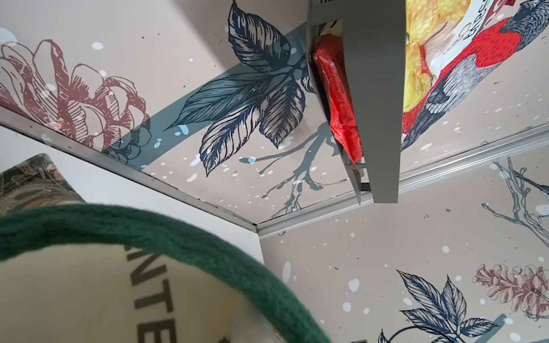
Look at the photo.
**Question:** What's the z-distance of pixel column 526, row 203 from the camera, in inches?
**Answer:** Roughly 32.3 inches.

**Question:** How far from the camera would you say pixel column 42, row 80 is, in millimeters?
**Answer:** 319 millimeters or so.

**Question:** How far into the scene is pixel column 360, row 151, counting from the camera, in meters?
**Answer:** 0.337 meters.

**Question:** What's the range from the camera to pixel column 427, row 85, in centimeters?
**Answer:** 31.1 centimeters, roughly.

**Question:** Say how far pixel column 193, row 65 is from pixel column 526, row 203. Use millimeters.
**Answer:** My estimate is 860 millimeters.

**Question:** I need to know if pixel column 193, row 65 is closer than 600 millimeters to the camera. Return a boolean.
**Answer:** true

